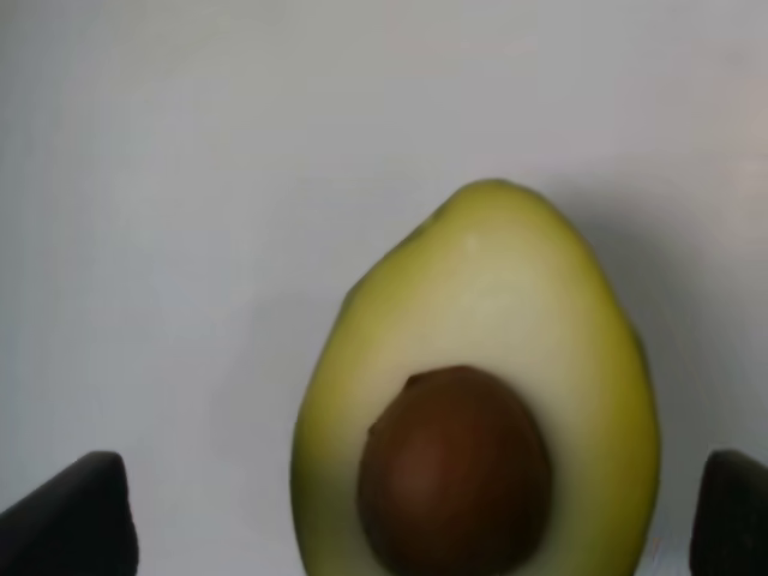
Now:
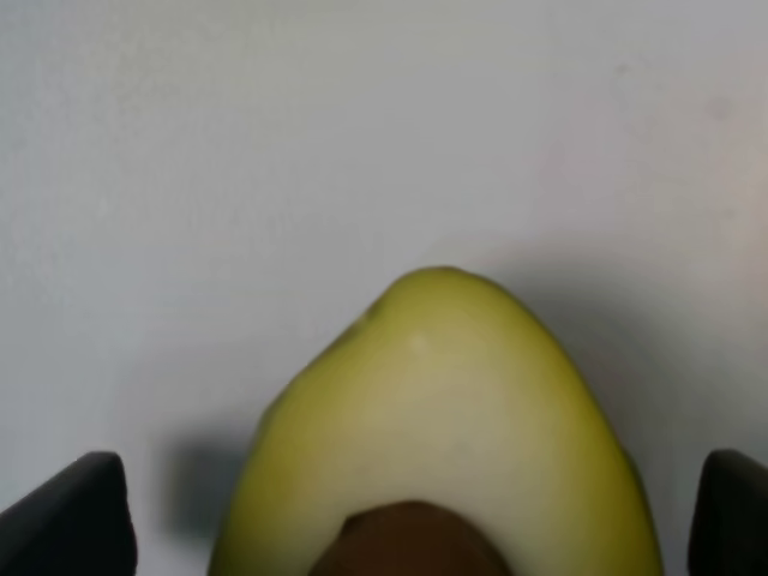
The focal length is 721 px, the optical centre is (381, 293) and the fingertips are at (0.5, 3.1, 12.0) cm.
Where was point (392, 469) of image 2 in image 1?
[447, 338]
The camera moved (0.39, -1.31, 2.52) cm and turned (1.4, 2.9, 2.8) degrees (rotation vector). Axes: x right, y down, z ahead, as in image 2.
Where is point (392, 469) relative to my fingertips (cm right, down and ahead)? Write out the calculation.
Same point in image 1: (447, 338)
Lens distortion: small
Corrected for the turn = (447, 338) rotated by (-1.4, -2.9, -2.8) degrees = (413, 353)
Shift in y = 353 - 469 = -116 px
Pixels from centre = 353 - 293 = 60 px
Depth = (focal length * move down - pixels from centre * move ahead) / shift = (721 * (-1.31) - 60 * 2.52) / (-116) = (-944.51 - 151.2) / (-116) = -1095.71 / (-116) = 9.4 cm
Right of the camera = (x - centre x) * depth / focal length = (392 - 381) * 9.4 / 721 = 0.1 cm
Down from the camera = (y - centre y) * depth / focal length = (469 - 293) * 9.4 / 721 = 2.3 cm
Offset = (right, down, depth) - fingertips = (0.1, 2.3, 9.4) - (0.5, 3.1, 12.0) = (-0.4, -0.8, -2.6) cm
Would closing now pinch that exact spot? maybe
